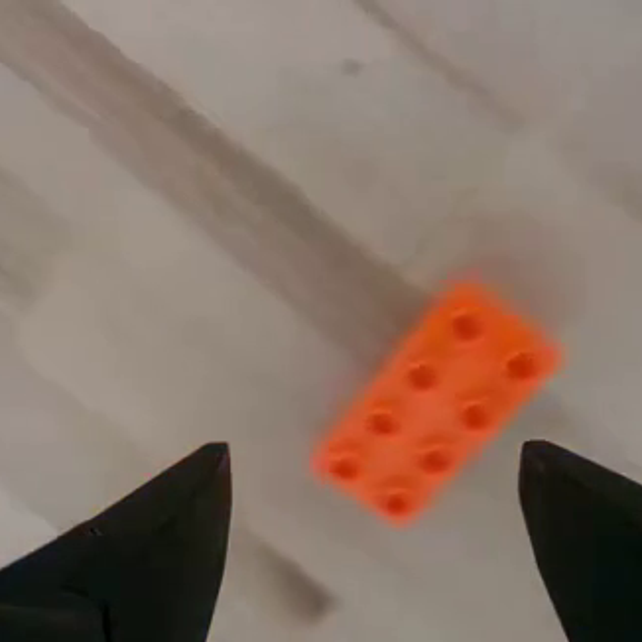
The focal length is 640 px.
Q: Work out how long the small orange studded plastic brick at (438, 426) is.
(A) 0.117 m
(B) 0.213 m
(C) 0.064 m
A: C
Q: I'm wondering whether the small orange studded plastic brick at (438, 426) is less wide than 0.08 m.
(A) Yes
(B) No
A: A
